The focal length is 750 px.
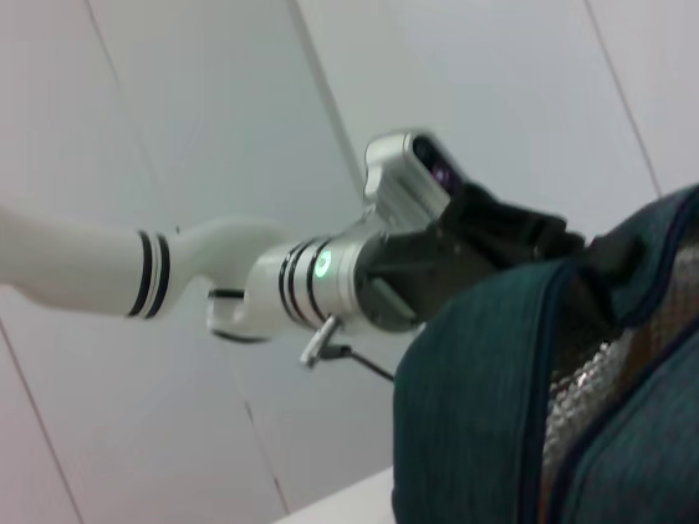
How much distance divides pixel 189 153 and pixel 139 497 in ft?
2.04

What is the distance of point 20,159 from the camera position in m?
1.32

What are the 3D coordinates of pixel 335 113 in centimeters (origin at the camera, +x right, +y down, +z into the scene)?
(-2.6, -27.3, 138.4)

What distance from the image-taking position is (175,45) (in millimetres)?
1362

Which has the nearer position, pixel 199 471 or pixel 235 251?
pixel 235 251

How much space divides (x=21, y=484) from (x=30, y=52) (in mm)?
759

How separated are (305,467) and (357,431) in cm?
11.5

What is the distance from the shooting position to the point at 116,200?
4.409ft

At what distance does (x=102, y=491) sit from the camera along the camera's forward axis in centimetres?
133.3

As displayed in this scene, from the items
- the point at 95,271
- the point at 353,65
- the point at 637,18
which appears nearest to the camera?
the point at 95,271

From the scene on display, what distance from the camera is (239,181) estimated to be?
4.485 feet

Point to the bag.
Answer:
(483, 411)

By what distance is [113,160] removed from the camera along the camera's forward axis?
1345 millimetres

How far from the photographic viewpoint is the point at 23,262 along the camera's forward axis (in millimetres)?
427

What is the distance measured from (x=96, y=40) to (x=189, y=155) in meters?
0.26

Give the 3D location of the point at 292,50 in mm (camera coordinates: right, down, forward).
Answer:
(-103, -386, 1373)

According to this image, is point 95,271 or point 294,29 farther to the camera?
point 294,29

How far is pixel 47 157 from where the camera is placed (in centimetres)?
133.1
